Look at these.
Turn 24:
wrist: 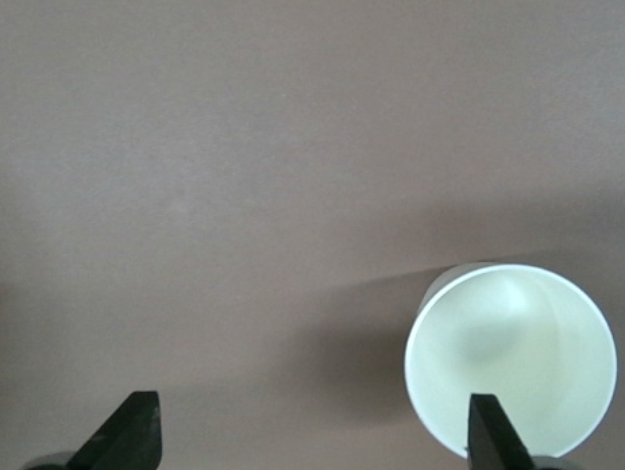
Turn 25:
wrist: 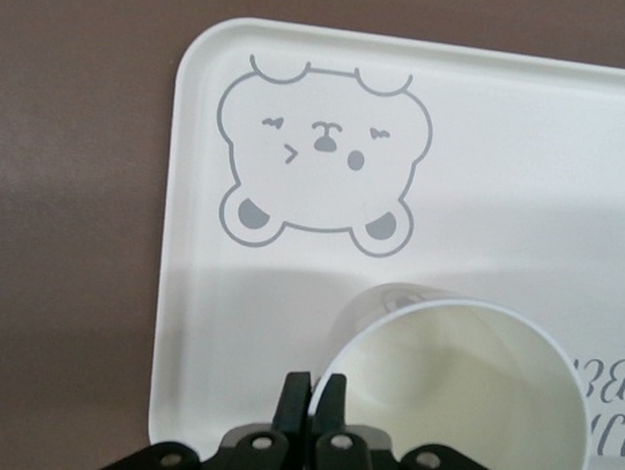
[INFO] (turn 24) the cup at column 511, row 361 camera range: 26.4 cm
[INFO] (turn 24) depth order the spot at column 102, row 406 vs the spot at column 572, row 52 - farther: the spot at column 102, row 406
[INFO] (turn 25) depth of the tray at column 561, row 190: 25.8 cm
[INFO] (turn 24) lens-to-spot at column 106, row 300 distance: 29.4 cm
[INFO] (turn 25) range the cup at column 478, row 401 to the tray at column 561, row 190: 12.0 cm
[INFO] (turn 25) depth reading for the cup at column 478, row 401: 20.5 cm
